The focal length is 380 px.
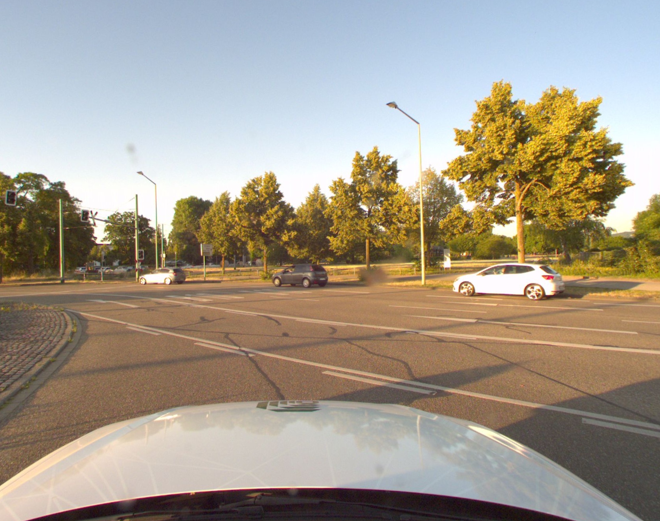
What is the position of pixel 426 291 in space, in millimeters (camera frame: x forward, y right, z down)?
(19542, 4560, 1511)

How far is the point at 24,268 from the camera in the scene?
51.8 m

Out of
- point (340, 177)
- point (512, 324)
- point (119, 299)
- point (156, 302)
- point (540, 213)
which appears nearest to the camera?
point (512, 324)

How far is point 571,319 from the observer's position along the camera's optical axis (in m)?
10.5

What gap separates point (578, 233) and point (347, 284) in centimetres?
3218

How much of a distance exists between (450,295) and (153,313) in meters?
12.2

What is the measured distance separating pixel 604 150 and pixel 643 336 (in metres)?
12.1

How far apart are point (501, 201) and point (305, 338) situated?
683 inches

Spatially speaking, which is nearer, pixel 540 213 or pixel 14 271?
pixel 540 213

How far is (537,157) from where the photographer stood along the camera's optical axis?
17.4 m

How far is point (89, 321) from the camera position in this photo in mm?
9477

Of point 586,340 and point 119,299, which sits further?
point 119,299

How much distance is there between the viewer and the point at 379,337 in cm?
780

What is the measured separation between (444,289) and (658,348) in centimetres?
1384

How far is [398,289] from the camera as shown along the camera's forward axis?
21.4 m

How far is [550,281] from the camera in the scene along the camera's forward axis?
15.4 meters

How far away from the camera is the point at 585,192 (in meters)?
18.0

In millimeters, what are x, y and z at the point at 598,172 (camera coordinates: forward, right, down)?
(19339, 12181, -4031)

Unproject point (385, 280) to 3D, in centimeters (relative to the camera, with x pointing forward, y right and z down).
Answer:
(2652, 351, 137)

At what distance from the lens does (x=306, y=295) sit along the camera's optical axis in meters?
17.8

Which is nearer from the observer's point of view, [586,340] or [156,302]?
[586,340]

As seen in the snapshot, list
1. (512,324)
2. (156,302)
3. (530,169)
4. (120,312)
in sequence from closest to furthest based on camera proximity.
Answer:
(512,324) < (120,312) < (156,302) < (530,169)

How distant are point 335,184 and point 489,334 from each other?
18.7 m
